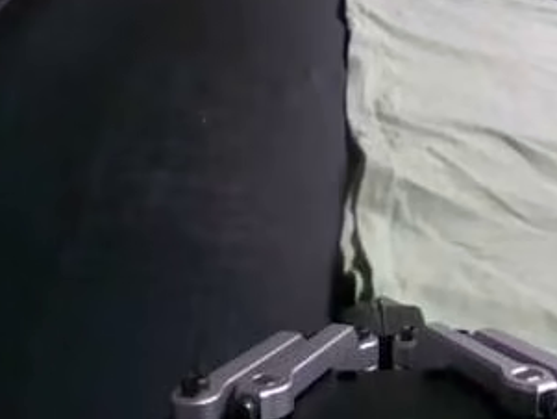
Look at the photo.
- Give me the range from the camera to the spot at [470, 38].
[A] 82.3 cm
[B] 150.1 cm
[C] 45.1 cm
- C
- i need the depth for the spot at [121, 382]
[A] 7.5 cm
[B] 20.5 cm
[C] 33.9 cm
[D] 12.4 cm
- B
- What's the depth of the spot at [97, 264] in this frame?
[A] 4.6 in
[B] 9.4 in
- B
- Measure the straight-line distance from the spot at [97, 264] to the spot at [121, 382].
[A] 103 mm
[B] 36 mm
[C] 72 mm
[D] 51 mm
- D
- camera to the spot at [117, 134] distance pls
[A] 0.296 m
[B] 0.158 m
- A
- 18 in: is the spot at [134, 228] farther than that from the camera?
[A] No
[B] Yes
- A
